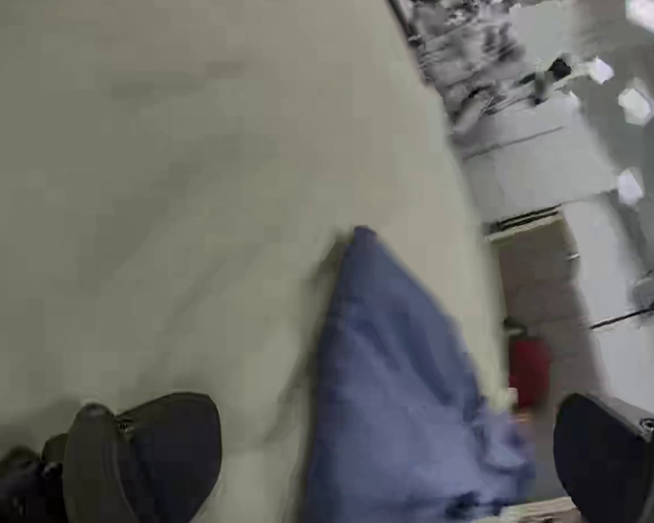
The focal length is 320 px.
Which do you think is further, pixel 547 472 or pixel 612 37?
pixel 612 37

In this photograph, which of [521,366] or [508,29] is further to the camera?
[508,29]

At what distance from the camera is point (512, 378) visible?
0.842 metres

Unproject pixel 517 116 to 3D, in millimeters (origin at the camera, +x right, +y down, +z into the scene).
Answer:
(2247, -1772, 3144)

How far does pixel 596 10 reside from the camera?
2.946m

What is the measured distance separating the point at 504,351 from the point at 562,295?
37.7cm

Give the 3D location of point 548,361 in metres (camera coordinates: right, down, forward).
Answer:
(0.747, 0.366, 0.899)

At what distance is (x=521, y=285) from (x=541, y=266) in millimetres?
127

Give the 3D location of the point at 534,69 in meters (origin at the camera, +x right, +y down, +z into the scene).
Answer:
(1.568, -1.522, 1.852)

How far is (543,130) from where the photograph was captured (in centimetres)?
282.2

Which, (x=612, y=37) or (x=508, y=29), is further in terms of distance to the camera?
(x=612, y=37)

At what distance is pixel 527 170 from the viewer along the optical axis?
2.725 m

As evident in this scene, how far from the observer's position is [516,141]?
2971 mm

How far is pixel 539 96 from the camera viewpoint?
6.102 ft

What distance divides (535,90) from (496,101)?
33.9 centimetres

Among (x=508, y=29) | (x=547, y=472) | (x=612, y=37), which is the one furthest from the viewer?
(x=612, y=37)

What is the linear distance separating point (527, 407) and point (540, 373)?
125 mm

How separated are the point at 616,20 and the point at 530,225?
5864 mm

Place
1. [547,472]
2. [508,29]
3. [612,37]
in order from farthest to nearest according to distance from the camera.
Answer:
[612,37], [508,29], [547,472]

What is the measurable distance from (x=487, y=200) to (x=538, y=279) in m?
2.009

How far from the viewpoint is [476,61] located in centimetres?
295.5

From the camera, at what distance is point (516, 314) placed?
3.546 feet

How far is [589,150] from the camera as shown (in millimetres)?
2385
